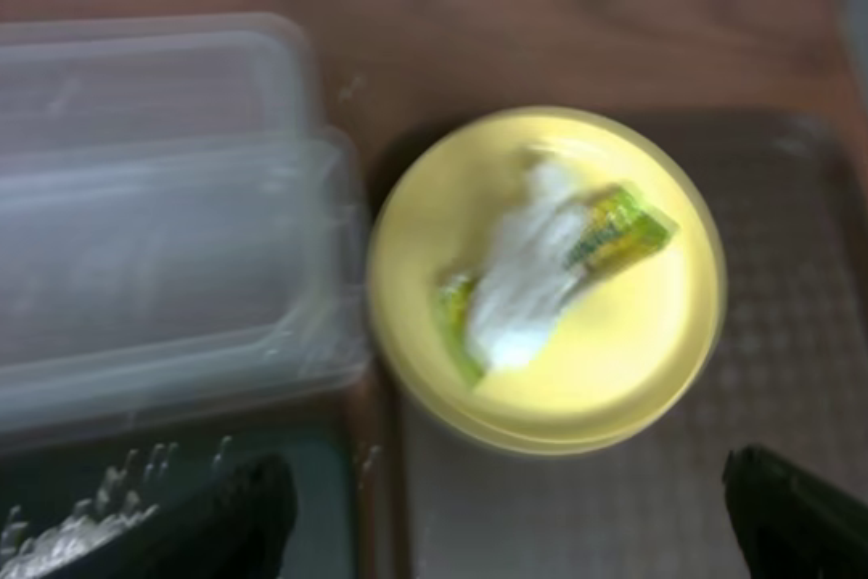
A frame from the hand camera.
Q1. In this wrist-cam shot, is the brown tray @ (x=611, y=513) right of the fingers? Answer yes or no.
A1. Yes.

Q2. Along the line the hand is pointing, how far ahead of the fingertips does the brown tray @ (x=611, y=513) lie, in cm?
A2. I'd say 12.1 centimetres.

